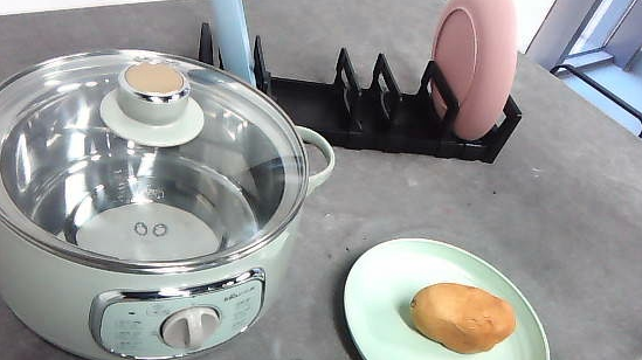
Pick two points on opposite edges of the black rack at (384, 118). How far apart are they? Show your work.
True size ≈ 11.2 cm
Endpoints: (377, 149), (389, 68)
Apparent size = sqrt((389 - 377)^2 + (149 - 68)^2) = 82 px
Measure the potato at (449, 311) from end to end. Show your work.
True size ≈ 8.7 cm
Endpoints: (415, 295), (505, 337)
Apparent size = sqrt((505 - 415)^2 + (337 - 295)^2) = 99 px
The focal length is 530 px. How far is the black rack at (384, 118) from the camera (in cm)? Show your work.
Depth = focal length * true size / apparent size = 530 * 11.2 / 82 = 72.4 cm
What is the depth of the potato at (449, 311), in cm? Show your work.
Depth = focal length * true size / apparent size = 530 * 8.7 / 99 = 46.6 cm
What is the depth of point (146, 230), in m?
0.49
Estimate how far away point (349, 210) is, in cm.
61.4
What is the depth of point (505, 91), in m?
0.61
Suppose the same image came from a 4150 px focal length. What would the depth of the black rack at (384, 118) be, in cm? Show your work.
Depth = focal length * true size / apparent size = 4150 * 11.2 / 82 = 566.8 cm
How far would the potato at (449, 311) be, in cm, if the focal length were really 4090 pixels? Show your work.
Depth = focal length * true size / apparent size = 4090 * 8.7 / 99 = 359.4 cm
